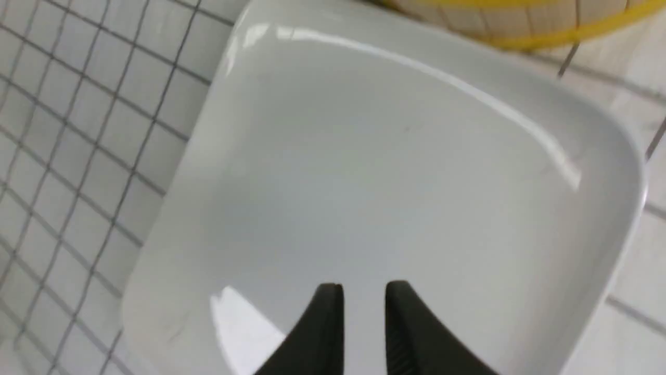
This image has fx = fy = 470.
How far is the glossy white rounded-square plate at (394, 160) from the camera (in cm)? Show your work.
Real size ≈ 24.2 cm
Edges: (185, 153), (588, 320)
Size in pixels = √((588 - 185)² + (320 - 153)²) = 436 px
Distance = focal length · real size / size in pixels = 470 · 24.2 / 436 = 26.1 cm
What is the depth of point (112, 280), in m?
0.362
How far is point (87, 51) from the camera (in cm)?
39.7
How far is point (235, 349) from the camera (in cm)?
29.1
